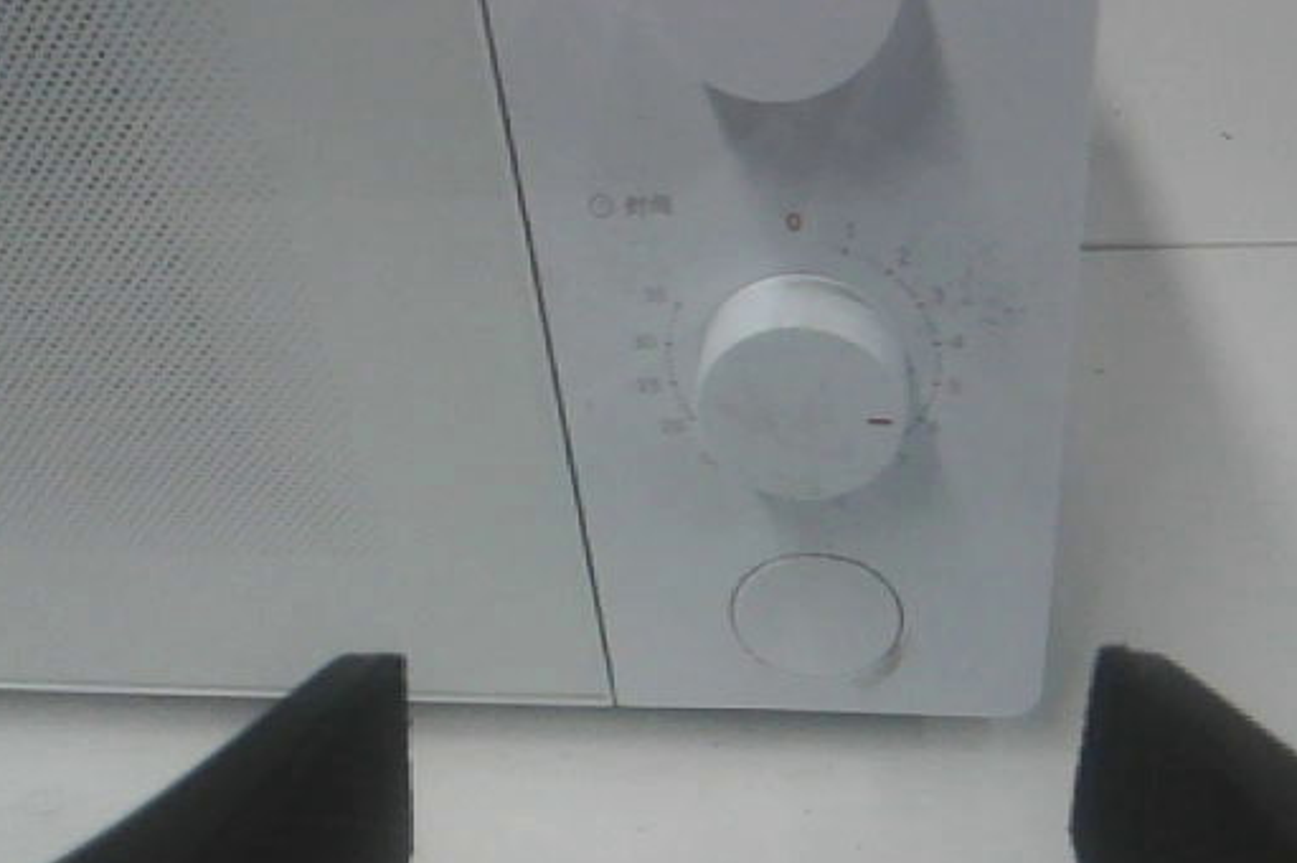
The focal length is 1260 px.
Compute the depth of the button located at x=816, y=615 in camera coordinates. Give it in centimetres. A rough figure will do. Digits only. 27
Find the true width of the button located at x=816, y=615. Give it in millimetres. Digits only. 36
